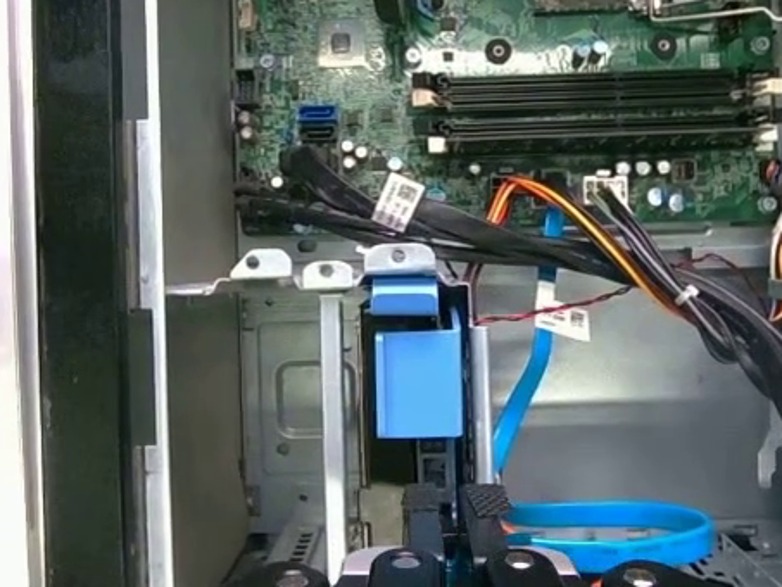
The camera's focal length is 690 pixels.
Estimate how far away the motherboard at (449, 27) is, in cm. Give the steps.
Real span ≈ 24.5 cm
Endpoints: (235, 27), (772, 27)
Span in pixels = 772 - 235 = 537 px
Depth = focal length × real span / span in pixels = 690 × 24.5 / 537 = 31.5 cm
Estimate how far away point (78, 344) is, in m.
0.155
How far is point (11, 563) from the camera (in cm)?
33.5
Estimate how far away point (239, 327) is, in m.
0.327
